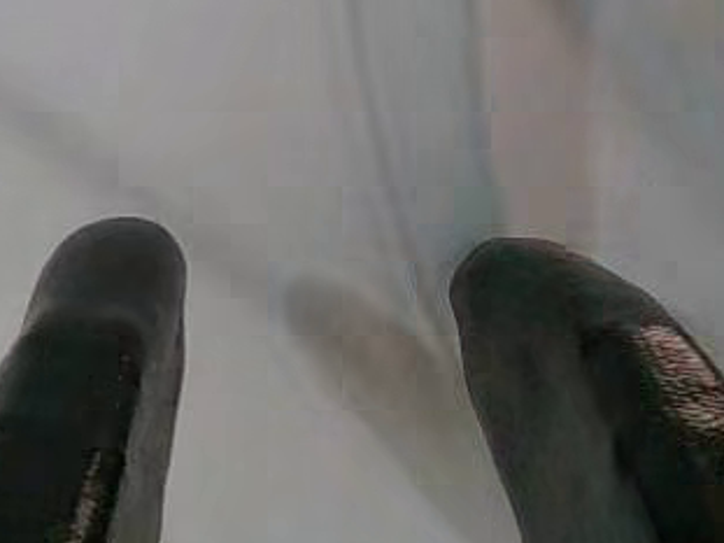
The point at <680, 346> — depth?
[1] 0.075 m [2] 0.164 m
1
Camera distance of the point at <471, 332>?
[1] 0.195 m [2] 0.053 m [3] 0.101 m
3
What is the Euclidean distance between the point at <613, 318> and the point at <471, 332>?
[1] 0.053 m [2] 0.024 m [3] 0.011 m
2
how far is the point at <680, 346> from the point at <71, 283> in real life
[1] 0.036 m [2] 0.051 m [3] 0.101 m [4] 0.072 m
2
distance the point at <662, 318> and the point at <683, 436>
0.015 m
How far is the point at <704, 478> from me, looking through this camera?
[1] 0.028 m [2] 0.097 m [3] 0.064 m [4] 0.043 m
3
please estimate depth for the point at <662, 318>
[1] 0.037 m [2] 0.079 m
2
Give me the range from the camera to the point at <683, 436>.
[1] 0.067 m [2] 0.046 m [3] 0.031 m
1
